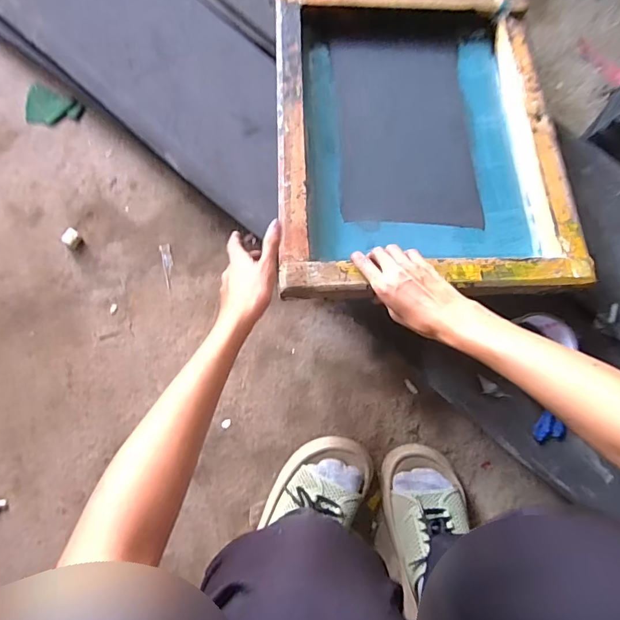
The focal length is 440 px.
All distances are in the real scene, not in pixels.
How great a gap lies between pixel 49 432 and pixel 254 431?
10.80 inches

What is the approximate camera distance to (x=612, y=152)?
615mm

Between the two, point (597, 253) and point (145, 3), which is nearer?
point (597, 253)

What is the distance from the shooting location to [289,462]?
60.3 cm

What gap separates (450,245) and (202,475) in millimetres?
441

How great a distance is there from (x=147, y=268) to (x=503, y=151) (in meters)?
0.544

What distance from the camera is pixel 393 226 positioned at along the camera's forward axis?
551mm

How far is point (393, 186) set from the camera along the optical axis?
1.867 feet

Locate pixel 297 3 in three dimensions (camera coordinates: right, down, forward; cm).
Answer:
(-1.9, -43.7, 58.9)

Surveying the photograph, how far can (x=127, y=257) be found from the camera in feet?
2.163

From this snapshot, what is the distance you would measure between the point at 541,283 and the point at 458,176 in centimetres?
17.5

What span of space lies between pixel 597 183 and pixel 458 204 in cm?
20.9

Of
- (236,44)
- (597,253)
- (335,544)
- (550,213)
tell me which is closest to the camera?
(335,544)

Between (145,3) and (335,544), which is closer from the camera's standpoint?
(335,544)

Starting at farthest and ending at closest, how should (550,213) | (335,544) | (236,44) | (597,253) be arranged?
1. (236,44)
2. (597,253)
3. (550,213)
4. (335,544)

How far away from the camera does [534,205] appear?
0.563 meters

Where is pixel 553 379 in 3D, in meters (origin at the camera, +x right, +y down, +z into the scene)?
(0.190, 0.053, 0.345)

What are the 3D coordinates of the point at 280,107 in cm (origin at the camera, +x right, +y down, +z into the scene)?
(-3.8, -26.3, 54.9)

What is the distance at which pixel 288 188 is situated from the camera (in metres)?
0.517

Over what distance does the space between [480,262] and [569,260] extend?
0.109 m

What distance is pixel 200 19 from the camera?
25.99 inches

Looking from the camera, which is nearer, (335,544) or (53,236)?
(335,544)

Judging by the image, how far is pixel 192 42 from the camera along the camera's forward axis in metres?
0.658
